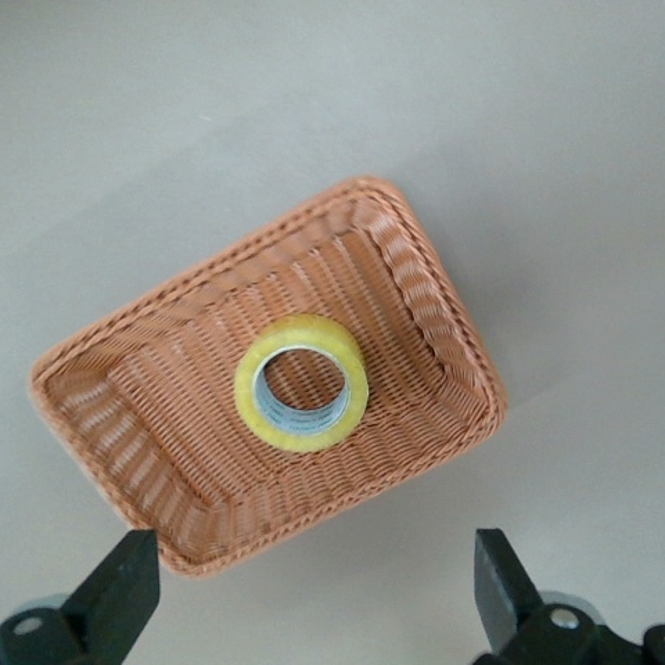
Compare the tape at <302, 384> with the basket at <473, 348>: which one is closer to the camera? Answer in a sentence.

Pretty sure it's the basket.

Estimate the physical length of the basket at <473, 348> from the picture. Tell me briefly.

Around 0.338 meters, longest side.

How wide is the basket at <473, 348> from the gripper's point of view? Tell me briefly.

Just about 0.241 meters.

